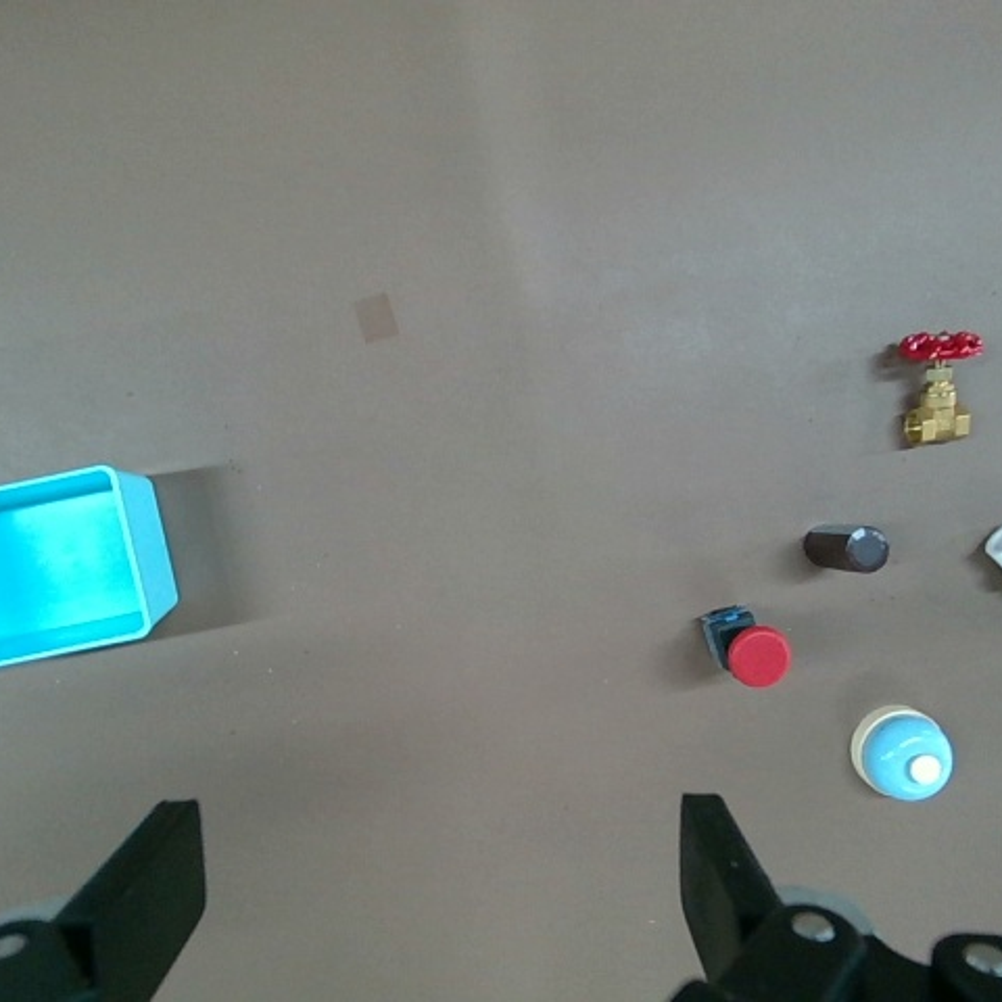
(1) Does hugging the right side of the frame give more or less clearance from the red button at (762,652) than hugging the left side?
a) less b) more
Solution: a
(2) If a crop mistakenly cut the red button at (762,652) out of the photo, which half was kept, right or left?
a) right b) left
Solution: b
